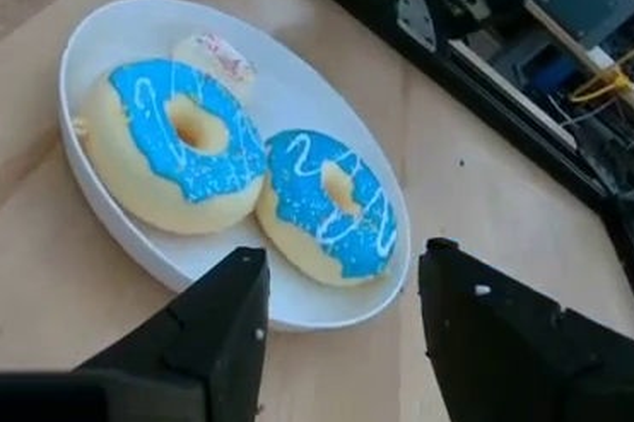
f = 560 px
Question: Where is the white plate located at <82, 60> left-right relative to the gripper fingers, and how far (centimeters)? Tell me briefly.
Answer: About 9.9 cm to the left.

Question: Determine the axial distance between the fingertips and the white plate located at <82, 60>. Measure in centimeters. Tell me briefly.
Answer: 14.1 cm more.

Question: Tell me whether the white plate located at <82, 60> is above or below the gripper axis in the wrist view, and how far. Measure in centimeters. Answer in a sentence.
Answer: You need 1.5 cm up.

